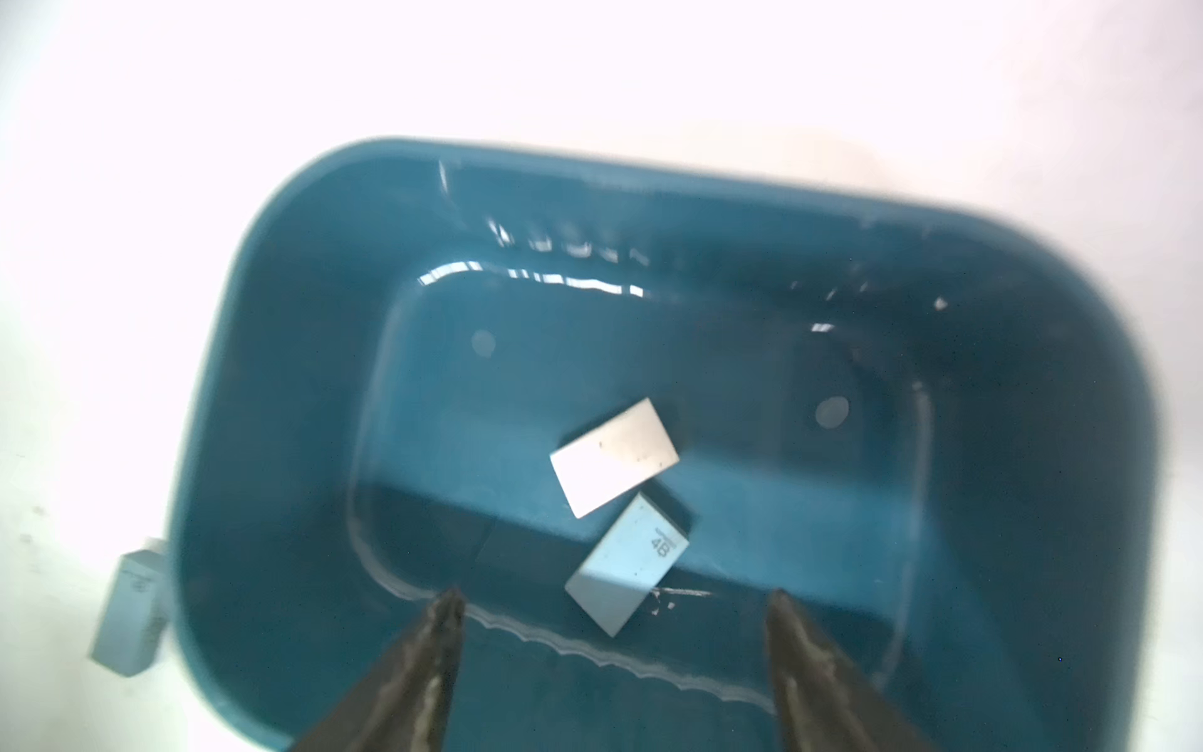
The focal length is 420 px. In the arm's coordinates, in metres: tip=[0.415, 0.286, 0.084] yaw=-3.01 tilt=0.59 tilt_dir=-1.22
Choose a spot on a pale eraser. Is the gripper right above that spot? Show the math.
Pale eraser: at (628, 562)
Spot straight below the gripper: (630, 541)
Gap right in the image ≈ -0.001 m
Gap up in the image ≈ -0.007 m
Image right, in the arm's axes = (cos(yaw), sin(yaw)) = (cos(-3.01), sin(-3.01)) = (-0.991, -0.131)
Image up, in the arm's axes = (-sin(yaw), cos(yaw)) = (0.131, -0.991)
Move = gap right × image right + gap up × image up = -0.001 × (-0.991, -0.131) + (-0.007) × (0.131, -0.991) = (0.000, 0.007) m
Goal = tip + move = (0.415, 0.286) + (0.000, 0.007) = (0.415, 0.293) m
Length of the move = √(0.000² + 0.007²) = 0.007 m
Lined up (within 0.02 m)? 0.007 < 0.02, so yes
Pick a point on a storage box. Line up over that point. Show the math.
Storage box: at (274, 390)
Spot straight below the gripper: (630, 541)
Gap right in the image ≈ -0.120 m
Gap up in the image ≈ 0.049 m
Image right, in the arm's axes = (cos(yaw), sin(yaw)) = (cos(-3.01), sin(-3.01)) = (-0.991, -0.131)
Image up, in the arm's axes = (-sin(yaw), cos(yaw)) = (0.131, -0.991)
Move = gap right × image right + gap up × image up = -0.120 × (-0.991, -0.131) + 0.049 × (0.131, -0.991) = (0.125, -0.033) m
Goal = tip + move = (0.415, 0.286) + (0.125, -0.033) = (0.540, 0.253) m
Length of the move = √(0.125² + (-0.033)²) = 0.129 m
Lined up to begin with (within 0.02 m)? 0.129 ≥ 0.02, so no
